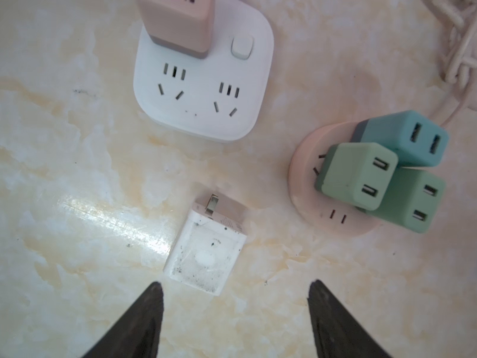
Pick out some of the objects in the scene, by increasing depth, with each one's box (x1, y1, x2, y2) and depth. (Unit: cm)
green usb charger: [315, 143, 398, 210]; 13.3 cm
green usb charger: [365, 168, 445, 233]; 14.0 cm
white power strip: [134, 0, 274, 142]; 15.5 cm
white power adapter: [164, 195, 247, 296]; 16.5 cm
pink round power strip: [288, 122, 380, 237]; 18.3 cm

